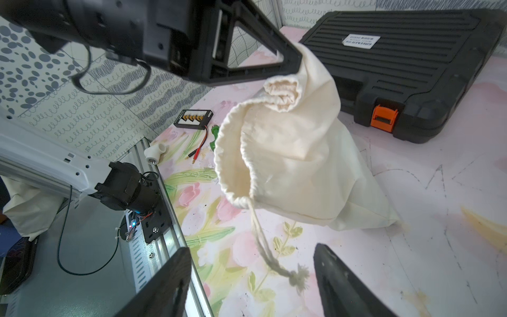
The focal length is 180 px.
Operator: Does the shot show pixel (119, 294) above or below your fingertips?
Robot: below
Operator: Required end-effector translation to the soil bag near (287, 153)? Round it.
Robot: 1 inch to the right, then 1 inch up, then 3 inches forward
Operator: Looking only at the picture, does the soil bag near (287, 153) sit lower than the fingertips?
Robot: no
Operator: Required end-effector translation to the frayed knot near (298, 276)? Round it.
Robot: 3 inches to the right, then 8 inches down, then 4 inches forward
